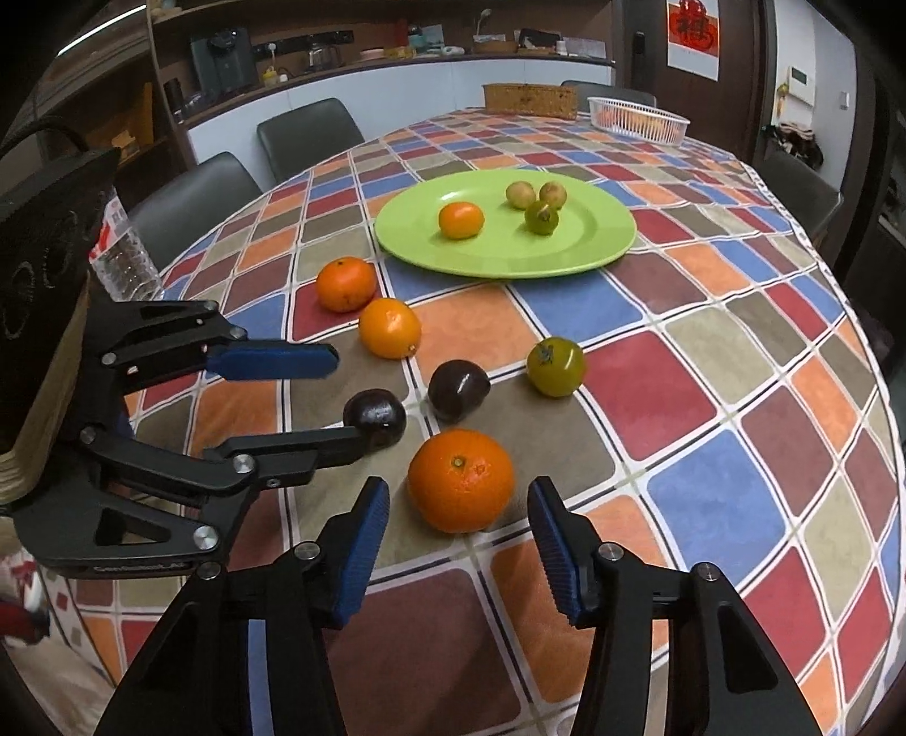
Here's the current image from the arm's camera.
Smaller in real life: the green tomato at (555, 364) or the large orange at (460, 474)?
The green tomato
Which is it for the green plate at (595, 231) to reach the green tomato at (555, 364): farther from the camera, or closer to it?
Closer
If we moved the green plate at (595, 231) instead of the camera, which way sideways would it need to go to be horizontally centred in the photo?
Left
